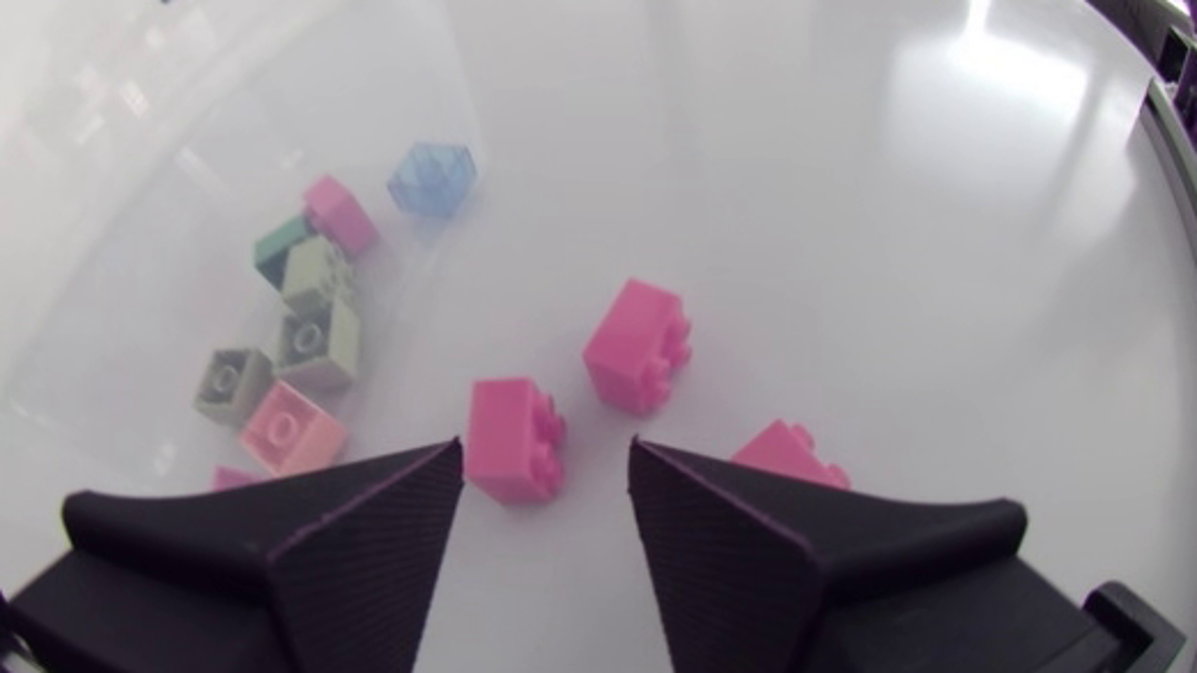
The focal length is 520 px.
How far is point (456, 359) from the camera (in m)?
0.205
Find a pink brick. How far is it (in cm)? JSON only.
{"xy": [515, 426], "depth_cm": 15.2}
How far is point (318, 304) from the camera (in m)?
0.208
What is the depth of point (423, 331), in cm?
21.8
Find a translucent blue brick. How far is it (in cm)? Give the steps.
Location: (435, 178)
Edges: (391, 181), (474, 181)
Span in pixels = 474 - 391 = 83 px
True span ≈ 4.1 cm
Distance = focal length * true span / span in pixels = 520 * 4.1 / 83 = 25.7 cm
